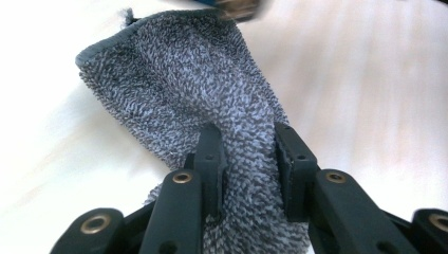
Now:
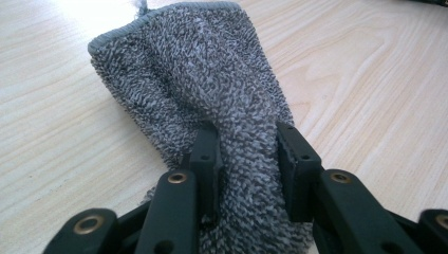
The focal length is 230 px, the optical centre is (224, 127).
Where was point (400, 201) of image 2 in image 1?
out of view
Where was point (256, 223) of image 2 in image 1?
moved
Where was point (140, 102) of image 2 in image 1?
moved
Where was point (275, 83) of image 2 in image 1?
moved
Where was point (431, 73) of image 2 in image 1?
hidden
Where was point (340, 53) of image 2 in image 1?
[106, 139]
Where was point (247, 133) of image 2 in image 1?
moved
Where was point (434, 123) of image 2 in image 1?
hidden
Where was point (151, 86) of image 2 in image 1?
moved
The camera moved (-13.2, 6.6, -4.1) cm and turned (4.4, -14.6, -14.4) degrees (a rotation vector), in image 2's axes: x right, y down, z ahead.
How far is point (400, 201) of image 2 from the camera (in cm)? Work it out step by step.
In image 1: out of view, so can't triangulate
Depth ≈ 12.4 cm
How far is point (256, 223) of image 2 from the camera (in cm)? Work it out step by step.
In image 1: it moved, so can't triangulate
Depth ≈ 7.5 cm
